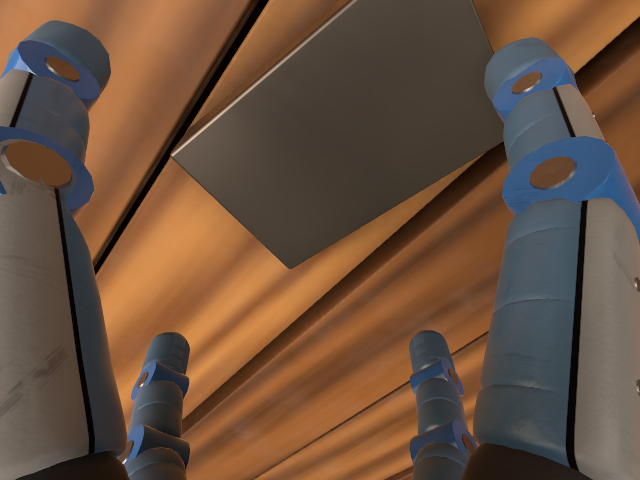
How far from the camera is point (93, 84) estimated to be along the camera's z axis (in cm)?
8.4

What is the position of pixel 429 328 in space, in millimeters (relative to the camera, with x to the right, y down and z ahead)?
(88, 72, 292)

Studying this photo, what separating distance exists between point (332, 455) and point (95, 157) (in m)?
0.40

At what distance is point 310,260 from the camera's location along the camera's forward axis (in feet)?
0.83

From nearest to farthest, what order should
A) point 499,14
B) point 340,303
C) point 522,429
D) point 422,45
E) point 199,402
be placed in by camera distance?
point 522,429, point 422,45, point 499,14, point 340,303, point 199,402

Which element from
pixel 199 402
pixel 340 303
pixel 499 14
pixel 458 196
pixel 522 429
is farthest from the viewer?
pixel 199 402

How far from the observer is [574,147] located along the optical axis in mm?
63

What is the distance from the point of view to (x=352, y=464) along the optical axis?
1.457 ft

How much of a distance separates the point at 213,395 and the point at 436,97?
13.50 inches

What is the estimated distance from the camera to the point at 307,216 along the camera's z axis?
190 mm

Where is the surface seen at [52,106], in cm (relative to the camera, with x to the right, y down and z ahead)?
(-5.1, -2.6, 7.0)

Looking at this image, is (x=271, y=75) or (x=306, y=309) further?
(x=306, y=309)

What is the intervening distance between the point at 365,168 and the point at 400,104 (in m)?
0.03

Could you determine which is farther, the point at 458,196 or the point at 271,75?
the point at 458,196

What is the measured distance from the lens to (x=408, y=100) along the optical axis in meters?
0.16

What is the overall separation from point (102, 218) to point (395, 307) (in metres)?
0.21

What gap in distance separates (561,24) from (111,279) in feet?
1.00

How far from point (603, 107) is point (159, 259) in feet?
0.92

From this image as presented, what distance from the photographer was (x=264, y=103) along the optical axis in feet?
0.51

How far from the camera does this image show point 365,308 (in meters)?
0.28

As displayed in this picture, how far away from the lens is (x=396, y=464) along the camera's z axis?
0.45 m

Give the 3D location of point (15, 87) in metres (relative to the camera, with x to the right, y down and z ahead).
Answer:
(-0.057, -0.028, 0.068)

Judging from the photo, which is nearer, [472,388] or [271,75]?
[271,75]
